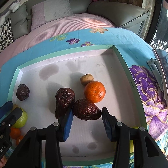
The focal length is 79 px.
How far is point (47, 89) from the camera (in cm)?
16.1
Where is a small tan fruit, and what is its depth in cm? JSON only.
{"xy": [87, 79], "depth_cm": 14.0}
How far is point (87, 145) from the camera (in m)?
0.11
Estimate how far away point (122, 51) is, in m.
0.20
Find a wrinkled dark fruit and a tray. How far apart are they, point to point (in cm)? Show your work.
Wrinkled dark fruit: pixel (87, 109), depth ≈ 10.7 cm
Tray: pixel (122, 58), depth ≈ 15.2 cm
Gap across the image ≈ 12.3 cm
Depth gap = 15.2 - 10.7 = 4.5 cm
Straight-line distance = √(gap across the image² + depth gap²) = √(12.3² + 4.5²) = 13.1 cm
